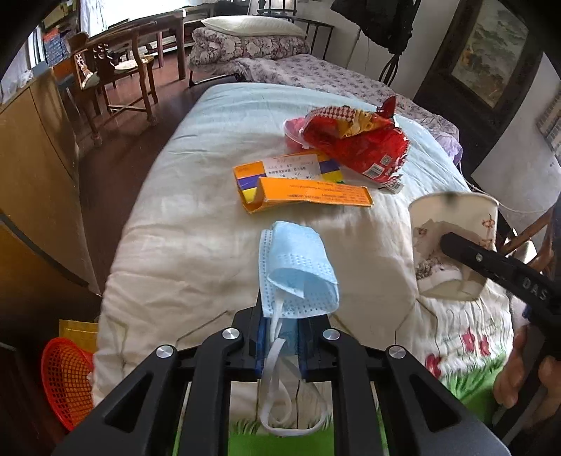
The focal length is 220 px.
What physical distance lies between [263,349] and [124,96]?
2285mm

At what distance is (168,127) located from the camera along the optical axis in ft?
3.43

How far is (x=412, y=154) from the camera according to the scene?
276mm

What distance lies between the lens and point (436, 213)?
5.70 inches

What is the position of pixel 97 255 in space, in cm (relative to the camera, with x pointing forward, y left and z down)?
(63.5, 72.3, 6.6)

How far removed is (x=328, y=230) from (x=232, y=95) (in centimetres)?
27.4

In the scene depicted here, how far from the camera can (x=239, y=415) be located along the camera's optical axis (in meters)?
0.10

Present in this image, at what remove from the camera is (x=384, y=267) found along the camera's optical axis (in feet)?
0.56

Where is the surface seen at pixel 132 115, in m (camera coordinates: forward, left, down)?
(1.107, 1.071, -0.897)

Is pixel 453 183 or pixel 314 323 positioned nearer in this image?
pixel 314 323

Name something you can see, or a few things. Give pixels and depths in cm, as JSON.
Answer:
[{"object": "quilted bed", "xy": [175, 228], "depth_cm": 16.2}, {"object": "orange medicine box", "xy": [302, 188], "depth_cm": 15.3}, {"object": "blue face mask", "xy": [298, 270], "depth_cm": 9.1}, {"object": "red snack bag", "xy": [354, 144], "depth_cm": 16.7}]

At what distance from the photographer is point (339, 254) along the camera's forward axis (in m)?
0.17

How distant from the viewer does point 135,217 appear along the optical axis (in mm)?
165

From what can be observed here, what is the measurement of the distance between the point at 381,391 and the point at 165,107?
5.604ft

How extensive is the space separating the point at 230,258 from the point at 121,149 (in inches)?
50.84

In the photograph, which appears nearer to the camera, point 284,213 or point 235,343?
point 235,343

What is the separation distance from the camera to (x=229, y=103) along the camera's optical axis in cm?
27.1

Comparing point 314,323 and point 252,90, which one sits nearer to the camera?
point 314,323
